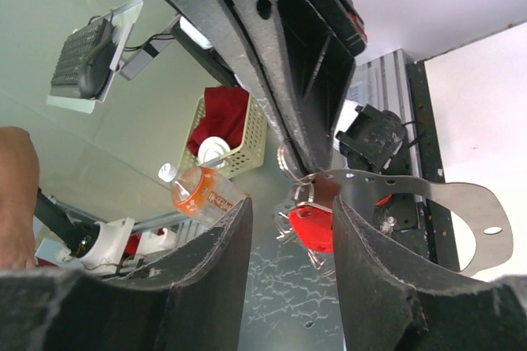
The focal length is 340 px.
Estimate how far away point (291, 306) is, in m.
0.541
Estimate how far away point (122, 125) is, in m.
1.406
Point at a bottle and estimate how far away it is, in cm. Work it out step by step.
Pixel: (205, 193)
Opposite edges: (181, 212), (212, 169)
Size in the image = √((212 - 181)² + (212 - 169)²) = 53 px
Physical size ≈ 9.5 cm
Depth = focal length · physical size / size in the image = 340 · 9.5 / 53 = 60.9 cm
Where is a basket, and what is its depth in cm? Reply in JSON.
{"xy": [244, 158], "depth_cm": 75.2}
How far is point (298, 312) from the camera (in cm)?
53.0
